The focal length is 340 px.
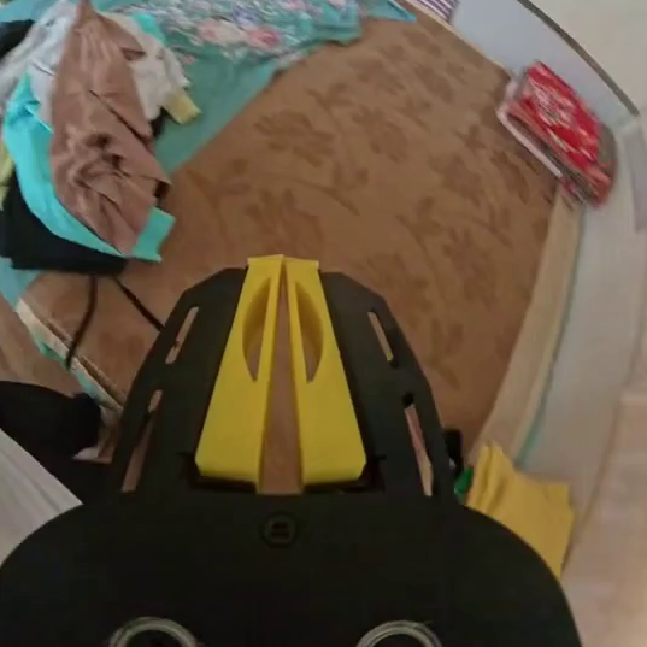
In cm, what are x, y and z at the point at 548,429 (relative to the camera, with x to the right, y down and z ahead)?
(65.2, 32.3, 86.6)

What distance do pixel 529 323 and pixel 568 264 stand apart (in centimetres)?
37.2

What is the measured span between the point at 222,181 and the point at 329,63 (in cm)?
65.8

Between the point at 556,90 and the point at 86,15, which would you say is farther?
the point at 556,90

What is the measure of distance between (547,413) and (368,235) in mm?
746

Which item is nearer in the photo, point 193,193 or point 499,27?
point 193,193

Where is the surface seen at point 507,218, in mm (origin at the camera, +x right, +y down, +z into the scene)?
(630, -324, 1029)

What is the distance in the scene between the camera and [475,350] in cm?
86.6

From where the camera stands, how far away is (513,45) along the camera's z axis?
4.114 feet

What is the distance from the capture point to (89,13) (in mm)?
498

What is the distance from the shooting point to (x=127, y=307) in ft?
1.903

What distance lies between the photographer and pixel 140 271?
0.612 m

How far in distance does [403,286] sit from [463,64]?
4.186 ft

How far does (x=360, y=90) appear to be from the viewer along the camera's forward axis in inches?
37.60

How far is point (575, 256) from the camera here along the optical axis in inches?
43.87

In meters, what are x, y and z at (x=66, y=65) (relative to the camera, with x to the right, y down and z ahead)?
(-0.587, -0.584, 0.485)

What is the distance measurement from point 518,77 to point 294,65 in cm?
118.6

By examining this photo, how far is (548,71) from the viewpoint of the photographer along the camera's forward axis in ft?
3.879

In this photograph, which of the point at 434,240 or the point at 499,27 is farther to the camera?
the point at 499,27

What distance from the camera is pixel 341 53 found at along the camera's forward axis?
98.7cm

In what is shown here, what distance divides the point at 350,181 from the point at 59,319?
0.758 m
